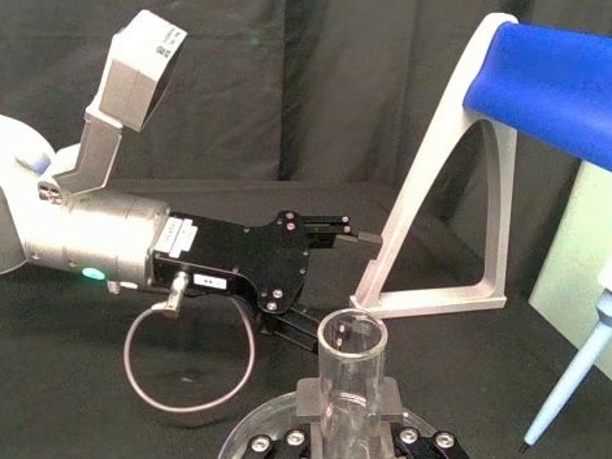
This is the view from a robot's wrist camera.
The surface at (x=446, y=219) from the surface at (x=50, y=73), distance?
659 mm
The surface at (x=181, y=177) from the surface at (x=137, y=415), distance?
468 mm
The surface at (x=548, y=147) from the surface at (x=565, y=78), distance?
549 mm
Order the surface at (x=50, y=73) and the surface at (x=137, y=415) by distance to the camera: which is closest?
the surface at (x=137, y=415)
